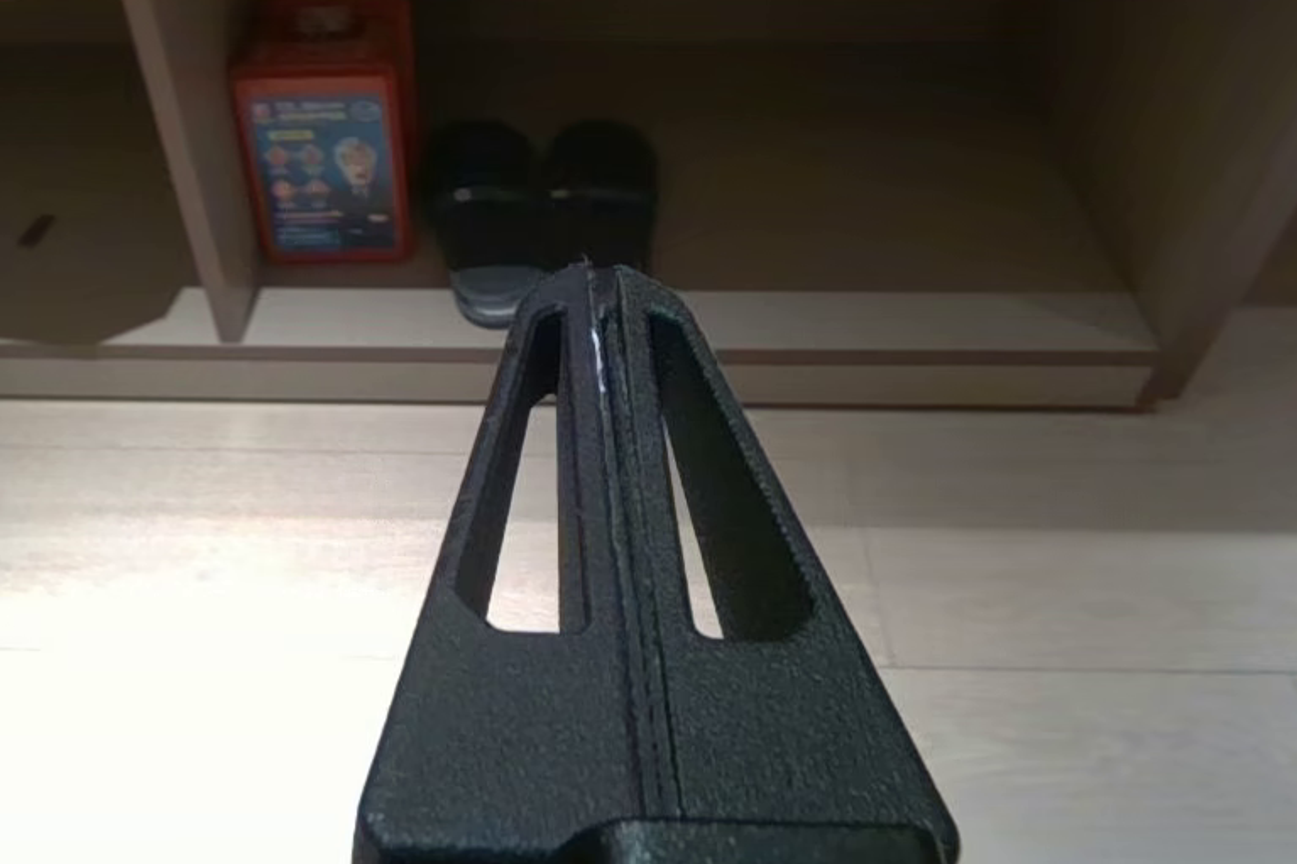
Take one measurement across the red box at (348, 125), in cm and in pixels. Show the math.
Physical span ≈ 14.2 cm
Edge pixels: (240, 125), (413, 125)
Span in pixels = 413 - 240 = 173 px
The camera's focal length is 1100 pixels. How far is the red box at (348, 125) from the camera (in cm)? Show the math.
Depth = focal length * physical span / span in pixels = 1100 * 14.2 / 173 = 90.3 cm
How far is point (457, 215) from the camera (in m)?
0.996
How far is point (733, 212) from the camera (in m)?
1.044
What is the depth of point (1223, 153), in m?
0.827
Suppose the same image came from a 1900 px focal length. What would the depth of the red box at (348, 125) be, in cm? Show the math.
Depth = focal length * physical span / span in pixels = 1900 * 14.2 / 173 = 156.0 cm
